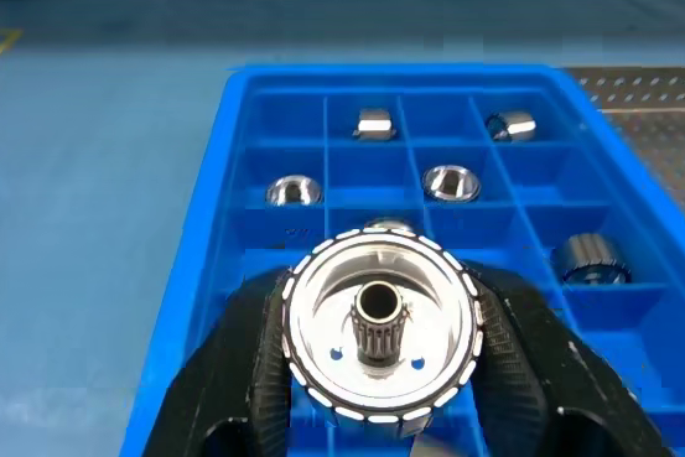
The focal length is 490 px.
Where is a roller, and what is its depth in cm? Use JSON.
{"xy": [379, 328], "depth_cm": 7.6}
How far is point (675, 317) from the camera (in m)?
0.215
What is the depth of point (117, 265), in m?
0.313
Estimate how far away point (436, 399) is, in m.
0.075
